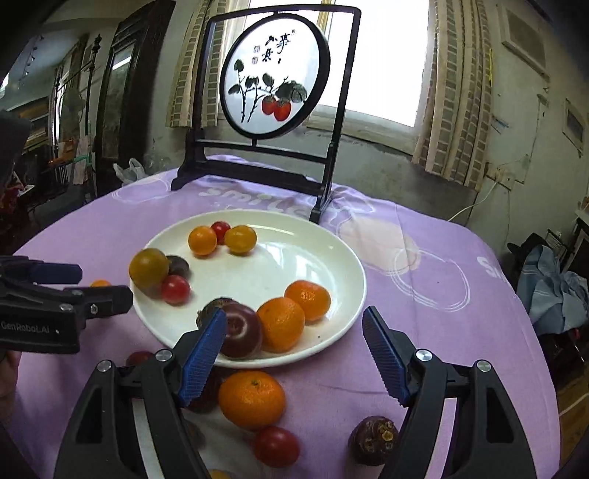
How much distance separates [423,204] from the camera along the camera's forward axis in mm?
951

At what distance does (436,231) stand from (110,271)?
1.937 ft

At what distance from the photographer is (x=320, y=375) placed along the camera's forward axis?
17.2 cm

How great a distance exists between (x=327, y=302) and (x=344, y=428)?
11.3 centimetres

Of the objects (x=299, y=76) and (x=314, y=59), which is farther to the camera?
(x=299, y=76)

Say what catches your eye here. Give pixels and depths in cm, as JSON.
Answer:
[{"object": "white plate", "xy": [295, 257], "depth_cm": 29.6}, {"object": "passion fruit", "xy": [374, 439], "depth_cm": 10.9}, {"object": "tomato", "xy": [276, 446], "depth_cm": 10.0}, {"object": "black framed round screen", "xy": [272, 84], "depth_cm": 35.6}, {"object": "dark red plum", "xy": [241, 332], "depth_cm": 13.2}]

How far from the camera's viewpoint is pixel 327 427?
133 mm

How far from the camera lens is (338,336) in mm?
166

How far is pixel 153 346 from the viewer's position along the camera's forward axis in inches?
6.38

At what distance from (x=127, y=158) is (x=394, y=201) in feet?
5.418

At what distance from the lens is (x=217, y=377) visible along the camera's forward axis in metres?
0.142

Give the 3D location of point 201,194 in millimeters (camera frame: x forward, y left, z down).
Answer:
(439, 197, -119)

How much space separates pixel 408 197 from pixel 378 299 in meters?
0.889

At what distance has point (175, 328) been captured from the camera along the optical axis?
0.584 ft

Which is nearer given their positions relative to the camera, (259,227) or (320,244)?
(320,244)

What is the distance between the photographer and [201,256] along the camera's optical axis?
27.3cm

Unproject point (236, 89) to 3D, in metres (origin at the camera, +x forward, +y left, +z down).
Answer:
(0.411, 0.135, -0.369)

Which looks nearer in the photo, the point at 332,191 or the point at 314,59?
the point at 314,59
